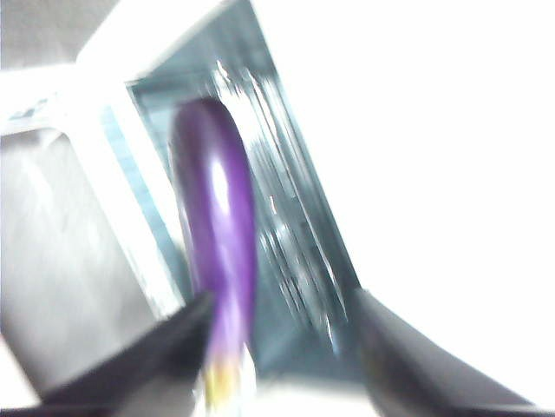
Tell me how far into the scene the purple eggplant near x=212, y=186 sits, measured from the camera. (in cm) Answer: 17.5 centimeters, roughly.
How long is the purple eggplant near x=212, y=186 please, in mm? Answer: Roughly 119 millimeters at its longest.
